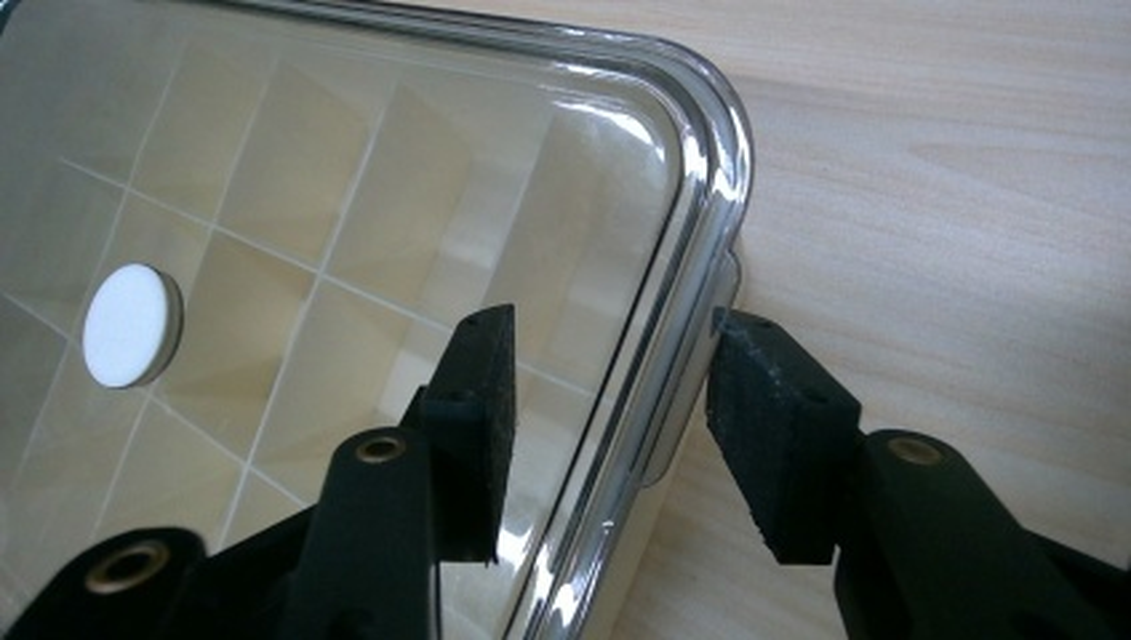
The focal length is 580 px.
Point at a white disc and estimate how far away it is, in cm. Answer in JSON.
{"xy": [129, 321], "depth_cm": 15.6}
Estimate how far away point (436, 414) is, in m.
0.074
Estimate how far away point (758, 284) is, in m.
0.171
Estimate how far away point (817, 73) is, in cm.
17.1
